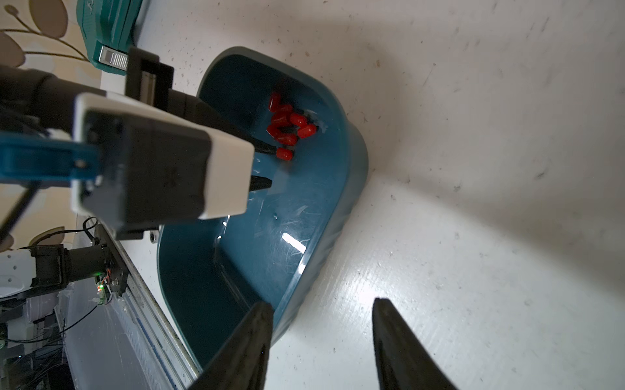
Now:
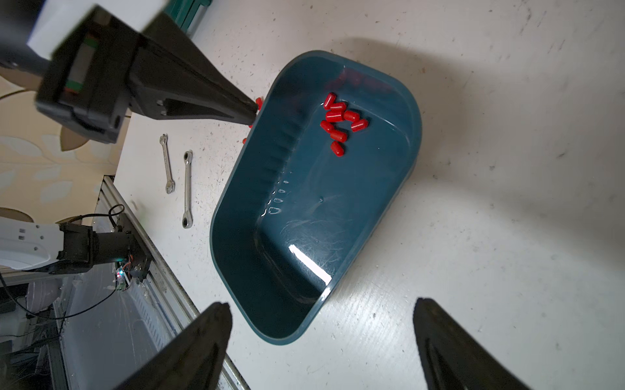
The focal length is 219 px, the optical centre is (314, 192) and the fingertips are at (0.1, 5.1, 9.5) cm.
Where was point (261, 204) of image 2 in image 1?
[217, 223]
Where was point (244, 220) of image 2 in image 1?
[200, 240]
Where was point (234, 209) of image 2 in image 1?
[183, 234]
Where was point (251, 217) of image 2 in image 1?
[207, 239]
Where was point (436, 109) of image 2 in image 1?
[392, 113]
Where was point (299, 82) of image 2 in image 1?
[231, 83]
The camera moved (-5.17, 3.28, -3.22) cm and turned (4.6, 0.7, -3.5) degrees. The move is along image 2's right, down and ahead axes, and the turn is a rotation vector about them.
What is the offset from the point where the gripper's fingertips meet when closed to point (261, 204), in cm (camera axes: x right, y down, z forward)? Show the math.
Same point in image 1: (217, 223)
Lens distortion: small
Without the rotation = (217, 223) rotated by (-4.6, -0.7, 3.5) degrees = (210, 235)
Parallax in x = 210 - 261 = -51 px
Pixels from centre = 210 - 314 = -104 px
Depth = (focal length · move right - pixels from centre · move ahead) / parallax = (219 · (-5.17) - (-104) · (-3.22)) / (-51) = (-1132.23 - 334.88) / (-51) = -1467.11 / (-51) = 28.8 cm
Right of the camera = (x - centre x) · depth / focal length = (261 - 314) · 28.8 / 219 = -7.0 cm
Down from the camera = (y - centre y) · depth / focal length = (204 - 192) · 28.8 / 219 = 1.6 cm
Offset = (right, down, depth) - fingertips = (-7.0, 1.6, 28.8) - (0.1, 5.1, 9.5) = (-7.1, -3.5, 19.3) cm
Between the fingers? no
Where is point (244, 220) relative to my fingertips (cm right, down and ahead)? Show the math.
Same point in image 1: (200, 240)
Lens distortion: small
Without the rotation = (200, 240) rotated by (-4.6, -0.7, 3.5) degrees = (191, 252)
Parallax in x = 191 - 244 = -53 px
Pixels from centre = 191 - 314 = -123 px
Depth = (focal length · move right - pixels from centre · move ahead) / parallax = (219 · (-5.17) - (-123) · (-3.22)) / (-53) = (-1132.23 - 396.06) / (-53) = -1528.29 / (-53) = 28.8 cm
Right of the camera ≈ -9.2 cm
Down from the camera ≈ 3.5 cm
Offset = (right, down, depth) - fingertips = (-9.2, 3.5, 28.8) - (0.1, 5.1, 9.5) = (-9.3, -1.6, 19.3) cm
Between the fingers? no
